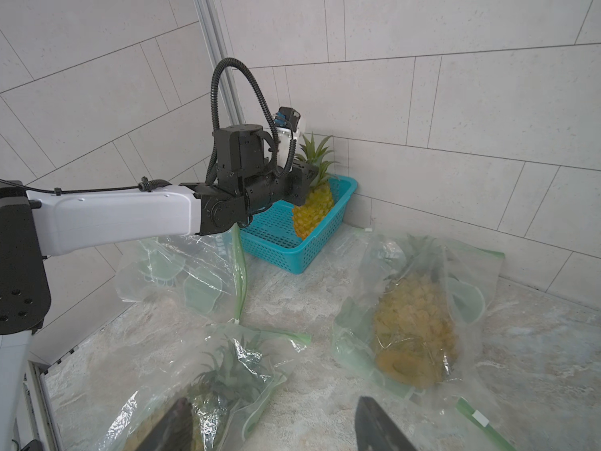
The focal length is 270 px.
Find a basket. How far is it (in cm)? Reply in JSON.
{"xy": [278, 249], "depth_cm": 54.5}
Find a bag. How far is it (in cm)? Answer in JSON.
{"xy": [406, 326], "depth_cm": 35.2}
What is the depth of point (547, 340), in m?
0.406
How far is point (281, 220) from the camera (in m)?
0.749
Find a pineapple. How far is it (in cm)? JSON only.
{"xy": [310, 214], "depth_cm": 59.1}
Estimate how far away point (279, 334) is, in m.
0.510
